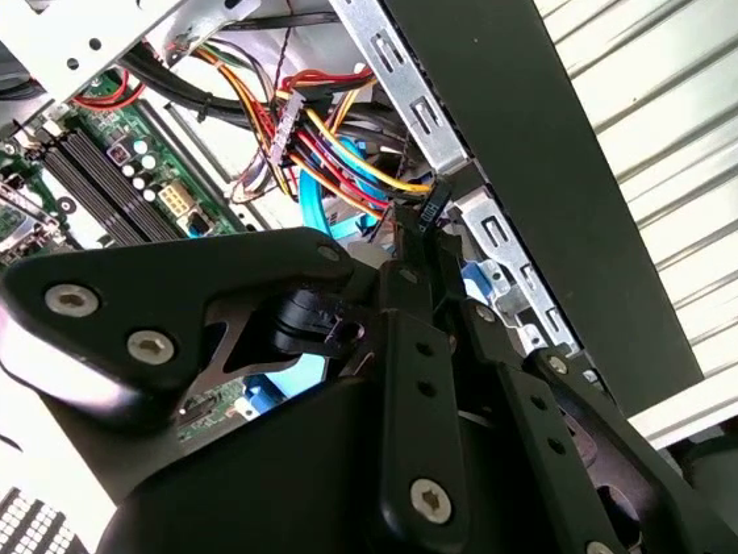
Q: I want the one farther from the camera, the ribbed metal table located at (716,146) or the open computer case located at (518,120).
A: The ribbed metal table
Q: From the camera, how far is pixel (375,95)?
A: ~262 mm
Q: So how far away from us is pixel (219,153) in this picture?
A: ~336 mm
Q: Can you tell how far pixel (154,183) is from the camera?
A: ~333 mm
Q: How far away does pixel (708,523) sit from the point where this was shot?
A: ~87 mm
Q: Which is closer to where the photo was taken from, pixel (313,51) or pixel (522,399)?
A: Pixel (522,399)
Q: depth of pixel (492,87)
A: ~156 mm
Q: How far are the open computer case located at (518,120) and the ribbed metal table located at (716,146) from each other?
A: ~257 mm
